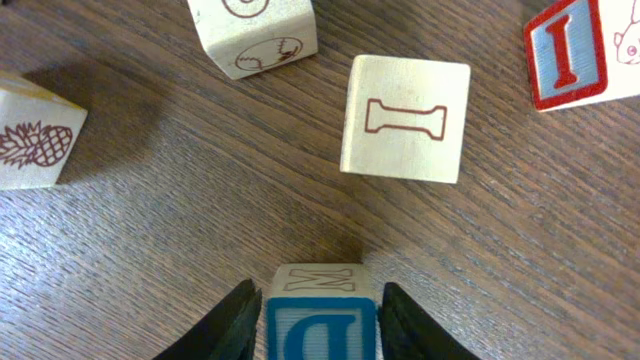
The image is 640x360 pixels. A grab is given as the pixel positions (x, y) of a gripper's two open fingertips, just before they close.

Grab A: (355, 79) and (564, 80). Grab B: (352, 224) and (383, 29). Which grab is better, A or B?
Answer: B

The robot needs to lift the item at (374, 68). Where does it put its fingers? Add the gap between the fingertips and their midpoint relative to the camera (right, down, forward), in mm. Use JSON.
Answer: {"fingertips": [[307, 119], [467, 141]], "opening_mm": 54, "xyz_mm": [23, -16, 108]}

